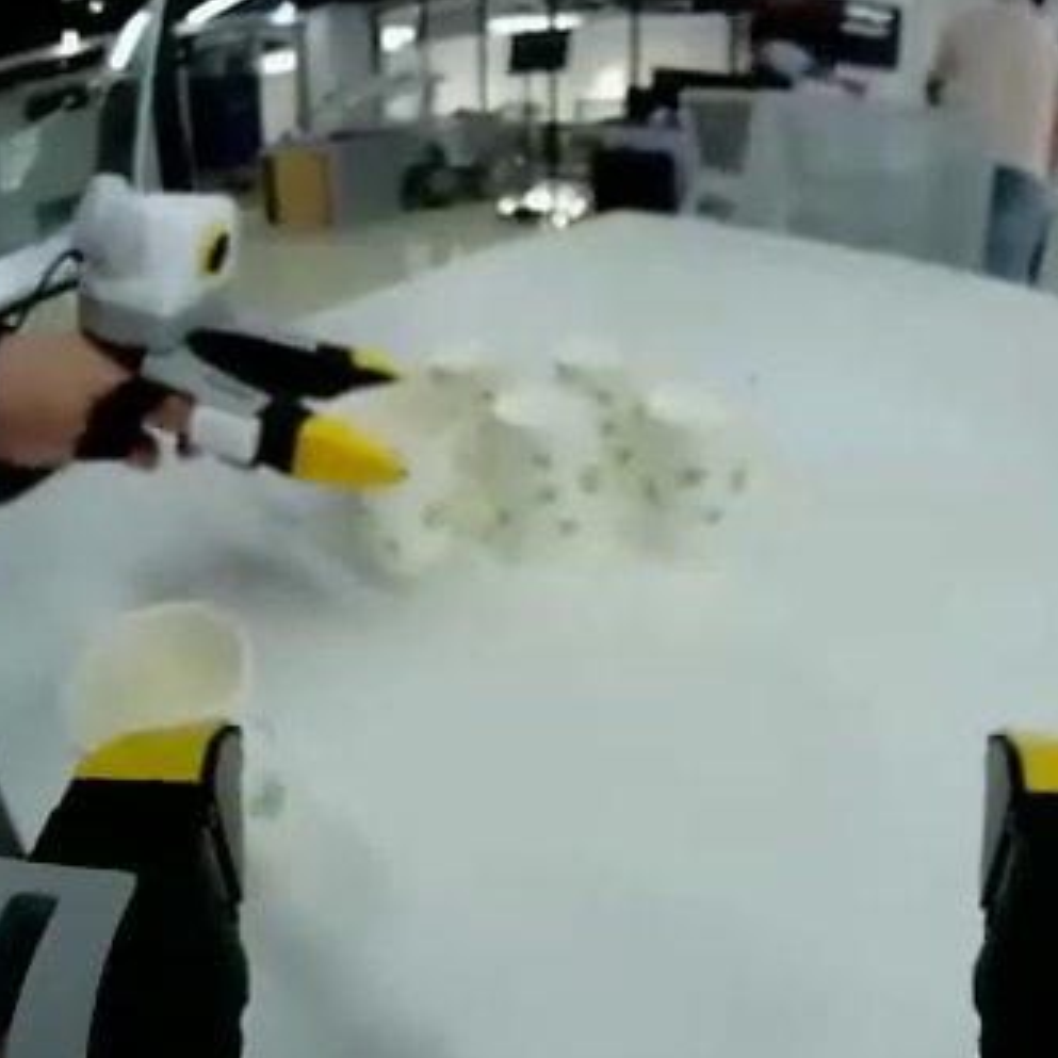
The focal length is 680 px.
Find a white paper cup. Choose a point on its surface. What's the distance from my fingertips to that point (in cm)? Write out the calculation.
Where the fingertips would meet: pixel (662, 714), depth ≈ 12.8 cm
White paper cup: pixel (541, 436), depth ≈ 33.0 cm
Forward = object depth - fingertip depth = 33.0 - 12.8 = 20.2 cm
Right of the fingertips ≈ -4.3 cm
Down from the fingertips ≈ -5.6 cm
Total distance = √(forward² + right² + down²) = √(20.2² + (-4.3)² + (-5.6)²) = 21.4 cm
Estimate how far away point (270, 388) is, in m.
0.335
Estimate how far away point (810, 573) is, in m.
0.351
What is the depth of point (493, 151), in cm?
508.0
